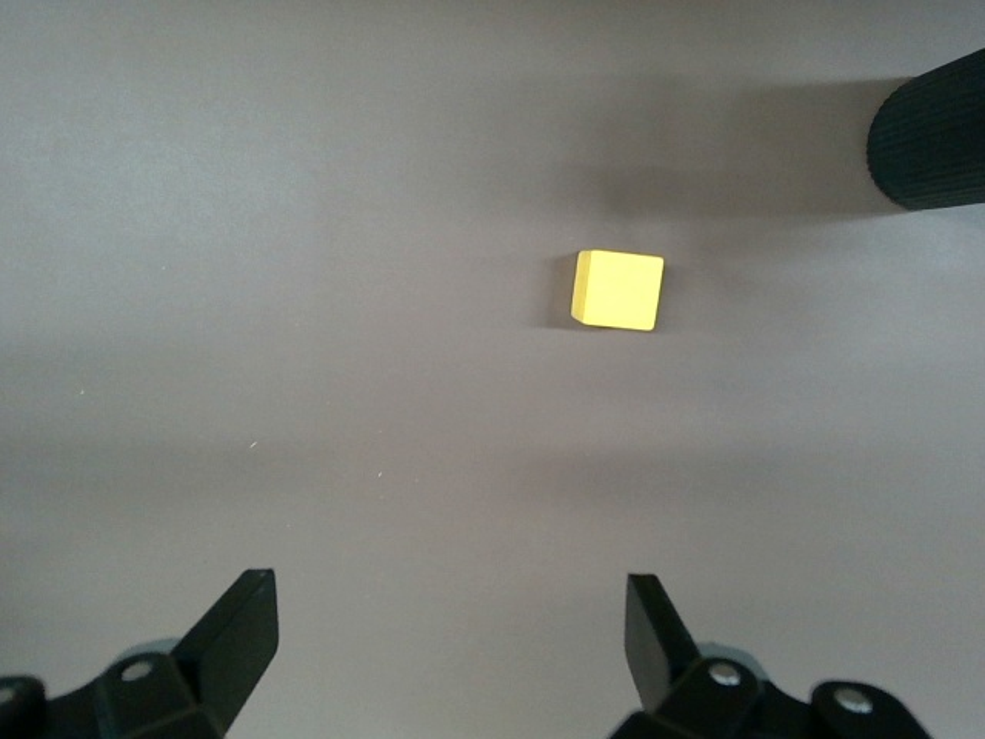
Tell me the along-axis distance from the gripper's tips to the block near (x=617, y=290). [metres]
0.244
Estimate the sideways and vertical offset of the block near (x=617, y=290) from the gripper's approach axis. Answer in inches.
3.7 right, 3.4 up
